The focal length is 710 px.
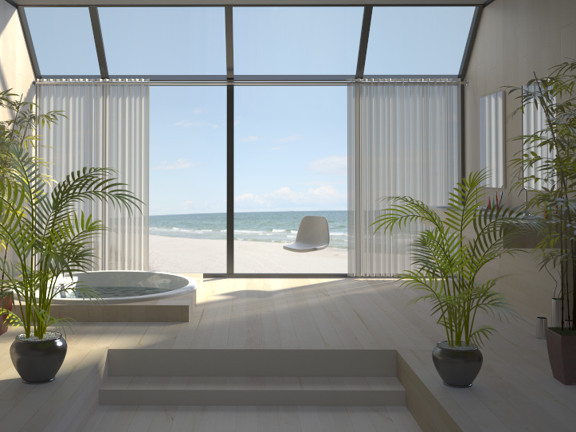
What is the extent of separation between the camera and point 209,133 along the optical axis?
57.6 ft

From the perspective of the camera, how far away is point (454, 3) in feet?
22.3

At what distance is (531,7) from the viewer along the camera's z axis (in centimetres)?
571

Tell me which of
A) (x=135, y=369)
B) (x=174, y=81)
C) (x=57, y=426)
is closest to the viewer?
(x=57, y=426)

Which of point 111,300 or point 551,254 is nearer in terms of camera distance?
point 551,254

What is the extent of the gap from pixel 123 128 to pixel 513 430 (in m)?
5.17

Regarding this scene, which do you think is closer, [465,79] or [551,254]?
[551,254]

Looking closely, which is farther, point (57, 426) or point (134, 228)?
point (134, 228)

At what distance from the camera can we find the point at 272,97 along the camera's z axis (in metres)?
17.6

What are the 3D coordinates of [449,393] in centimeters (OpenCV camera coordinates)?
(82, 90, 376)

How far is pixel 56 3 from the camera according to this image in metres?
6.55

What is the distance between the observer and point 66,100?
7247mm

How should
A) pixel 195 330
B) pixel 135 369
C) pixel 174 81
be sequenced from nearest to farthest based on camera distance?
pixel 135 369 < pixel 195 330 < pixel 174 81

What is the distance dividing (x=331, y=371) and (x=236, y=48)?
46.0 ft

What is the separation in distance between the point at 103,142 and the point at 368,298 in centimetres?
318

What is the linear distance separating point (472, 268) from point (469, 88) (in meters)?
3.96

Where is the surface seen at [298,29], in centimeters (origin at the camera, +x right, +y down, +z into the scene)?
(27, -469, 1752)

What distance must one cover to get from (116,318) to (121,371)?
85cm

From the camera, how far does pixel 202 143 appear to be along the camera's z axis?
17.5 meters

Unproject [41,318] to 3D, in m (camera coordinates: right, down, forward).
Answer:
(-1.30, 0.54, 3.72)

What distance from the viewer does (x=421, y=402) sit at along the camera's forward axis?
3990 millimetres

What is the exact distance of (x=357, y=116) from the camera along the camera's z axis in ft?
24.3

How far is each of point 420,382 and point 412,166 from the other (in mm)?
3825
